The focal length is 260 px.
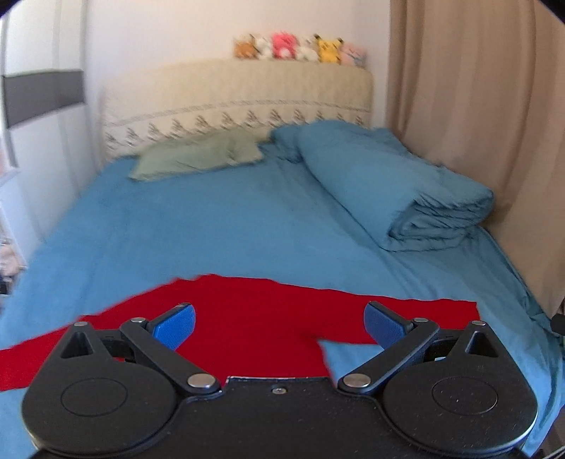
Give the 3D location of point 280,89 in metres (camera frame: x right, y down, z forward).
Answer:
(0.012, -0.970, 1.432)

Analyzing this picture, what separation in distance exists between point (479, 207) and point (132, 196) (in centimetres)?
136.2

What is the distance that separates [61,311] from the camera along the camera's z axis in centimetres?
48.6

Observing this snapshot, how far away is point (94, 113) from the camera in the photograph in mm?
1291

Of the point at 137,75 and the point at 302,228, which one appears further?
the point at 137,75

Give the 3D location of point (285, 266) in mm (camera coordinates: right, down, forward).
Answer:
(16, 52, 669)

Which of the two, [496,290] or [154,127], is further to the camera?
[154,127]

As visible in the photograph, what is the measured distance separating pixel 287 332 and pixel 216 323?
0.473 feet

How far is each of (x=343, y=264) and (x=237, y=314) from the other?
302 millimetres

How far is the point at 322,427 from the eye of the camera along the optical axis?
47mm

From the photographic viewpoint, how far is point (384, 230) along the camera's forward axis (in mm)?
650

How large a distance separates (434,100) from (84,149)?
2.013 m

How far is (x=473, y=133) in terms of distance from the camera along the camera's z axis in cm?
71.8

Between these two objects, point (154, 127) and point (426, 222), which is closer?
point (426, 222)

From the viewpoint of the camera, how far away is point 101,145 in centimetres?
142.8

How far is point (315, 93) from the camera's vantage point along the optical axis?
4.845 feet

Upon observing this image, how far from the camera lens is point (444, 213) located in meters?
0.677
